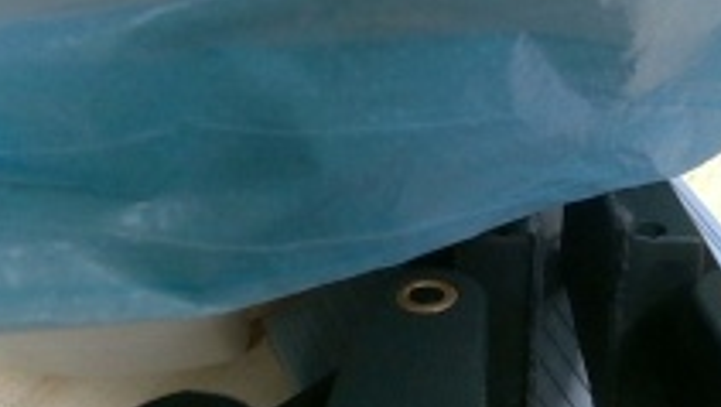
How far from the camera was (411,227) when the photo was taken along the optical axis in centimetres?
7.2

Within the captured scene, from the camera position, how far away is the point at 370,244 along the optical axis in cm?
7.2

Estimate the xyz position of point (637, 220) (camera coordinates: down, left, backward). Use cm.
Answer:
(0.2, -2.9, -7.5)

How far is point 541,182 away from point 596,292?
1.7cm

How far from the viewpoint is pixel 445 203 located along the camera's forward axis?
0.071 meters

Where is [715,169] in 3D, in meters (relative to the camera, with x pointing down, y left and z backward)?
(-0.006, -0.066, -0.129)

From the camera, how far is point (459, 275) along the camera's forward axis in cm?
7.4

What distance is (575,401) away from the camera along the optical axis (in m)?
0.090

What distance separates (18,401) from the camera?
114mm

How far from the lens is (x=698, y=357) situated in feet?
0.215

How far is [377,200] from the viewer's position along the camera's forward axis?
0.229ft

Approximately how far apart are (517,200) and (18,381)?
0.263ft

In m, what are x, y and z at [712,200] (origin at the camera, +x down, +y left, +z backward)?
(0.000, -0.063, -0.126)

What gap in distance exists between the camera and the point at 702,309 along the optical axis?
66 mm
